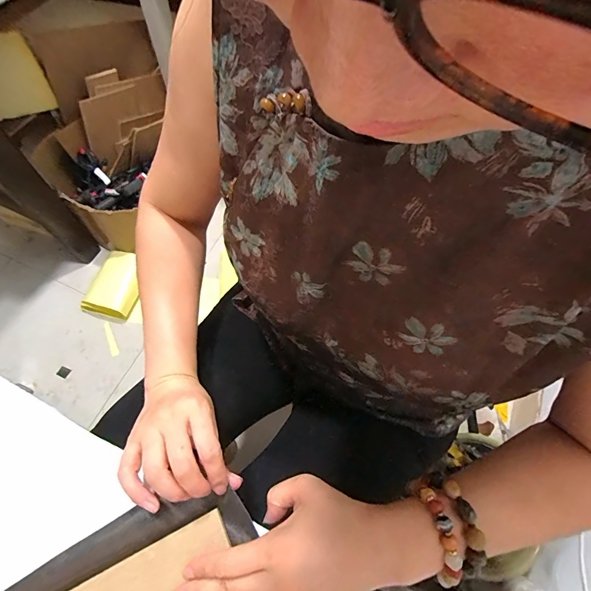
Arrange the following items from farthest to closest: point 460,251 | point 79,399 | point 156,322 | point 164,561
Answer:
point 79,399
point 156,322
point 164,561
point 460,251

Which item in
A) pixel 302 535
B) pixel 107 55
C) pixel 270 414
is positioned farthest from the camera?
pixel 107 55

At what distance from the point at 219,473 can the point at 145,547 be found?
0.296ft

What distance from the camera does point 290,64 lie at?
8.25 inches

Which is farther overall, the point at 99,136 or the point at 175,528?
the point at 99,136

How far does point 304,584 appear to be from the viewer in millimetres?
258

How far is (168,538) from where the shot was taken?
30.4 cm

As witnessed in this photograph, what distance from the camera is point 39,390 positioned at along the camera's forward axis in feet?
3.482

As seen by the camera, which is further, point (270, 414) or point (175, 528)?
point (270, 414)

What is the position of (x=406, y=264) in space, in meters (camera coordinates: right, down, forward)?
(0.069, -0.019, 0.218)

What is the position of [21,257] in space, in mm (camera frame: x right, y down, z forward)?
(-1037, -143, 1326)

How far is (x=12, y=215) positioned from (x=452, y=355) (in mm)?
1677

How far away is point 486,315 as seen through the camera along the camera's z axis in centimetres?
21.3

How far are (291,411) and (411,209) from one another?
0.420m

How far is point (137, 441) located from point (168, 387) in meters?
0.064

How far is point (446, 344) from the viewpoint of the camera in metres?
0.234

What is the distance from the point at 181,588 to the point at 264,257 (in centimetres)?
27.4

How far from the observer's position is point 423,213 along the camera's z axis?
0.625ft

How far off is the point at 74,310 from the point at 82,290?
2.99 inches

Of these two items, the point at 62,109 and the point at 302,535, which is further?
the point at 62,109

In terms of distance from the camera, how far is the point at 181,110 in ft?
1.038

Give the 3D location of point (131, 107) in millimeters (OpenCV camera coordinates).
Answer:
(-507, -581, 1085)

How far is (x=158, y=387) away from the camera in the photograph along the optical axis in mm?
357
